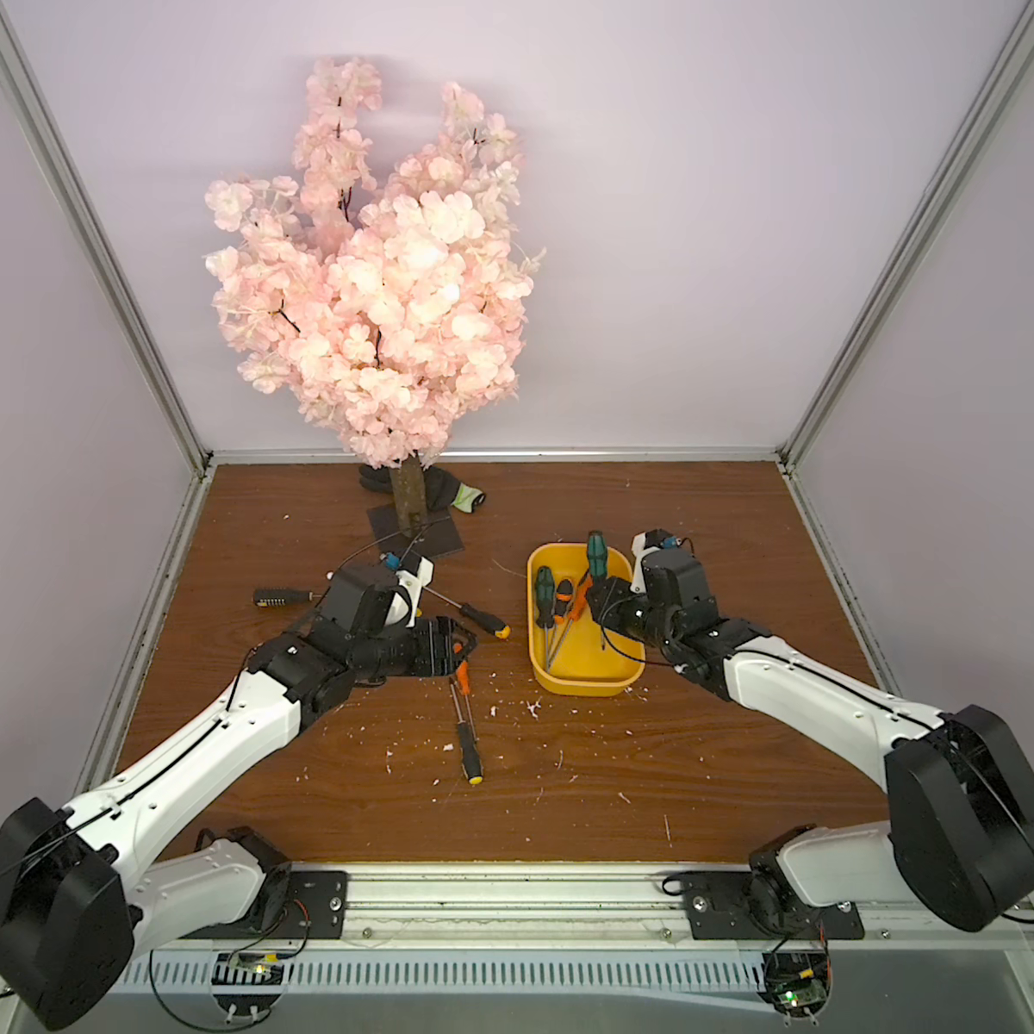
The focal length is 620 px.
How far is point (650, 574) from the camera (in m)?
0.697
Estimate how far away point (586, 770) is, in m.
0.856
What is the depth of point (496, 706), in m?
0.911
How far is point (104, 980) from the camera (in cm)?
42.8
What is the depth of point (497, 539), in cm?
111.7
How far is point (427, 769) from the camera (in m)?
0.857
